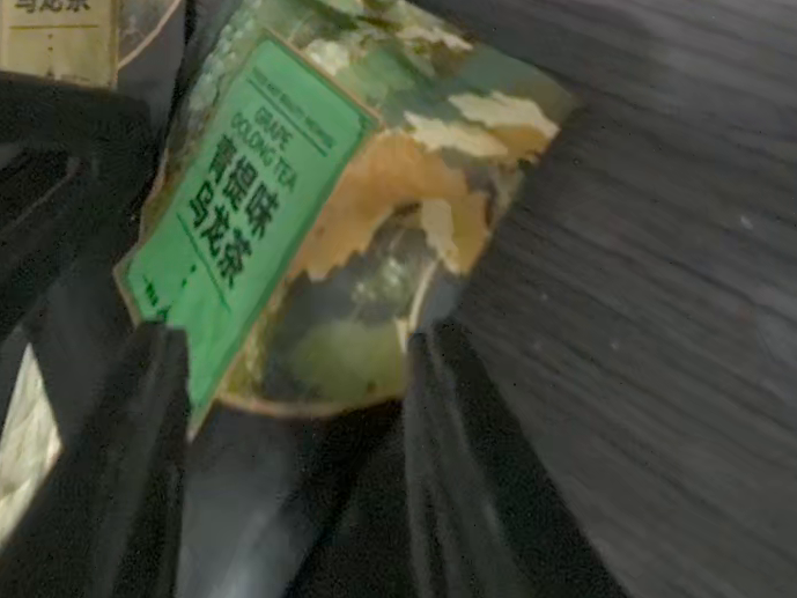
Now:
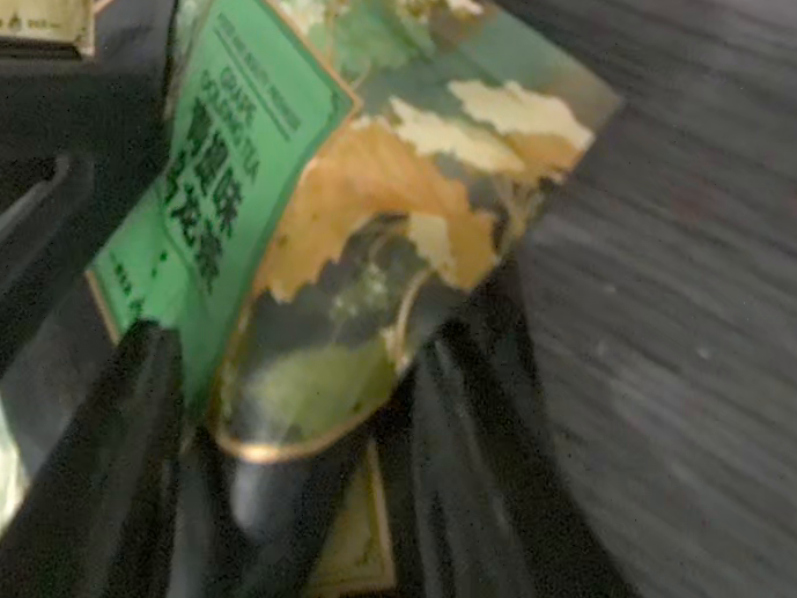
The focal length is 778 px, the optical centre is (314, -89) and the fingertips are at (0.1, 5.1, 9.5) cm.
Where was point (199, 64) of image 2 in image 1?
[230, 108]
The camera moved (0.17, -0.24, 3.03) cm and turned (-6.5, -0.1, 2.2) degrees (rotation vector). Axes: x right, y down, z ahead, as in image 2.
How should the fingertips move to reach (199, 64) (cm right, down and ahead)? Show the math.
Same point in image 1: (230, 108)
Lens distortion: small, but non-square pixels can throw off triangulation
Depth ≈ 10.5 cm
Right of the camera ≈ -1.6 cm
Down from the camera ≈ 1.9 cm
Offset = (right, down, depth) − fingertips = (-1.6, 1.9, 10.5) − (0.1, 5.1, 9.5) = (-1.7, -3.2, 1.0) cm
Would the fingertips close on that exact spot? no
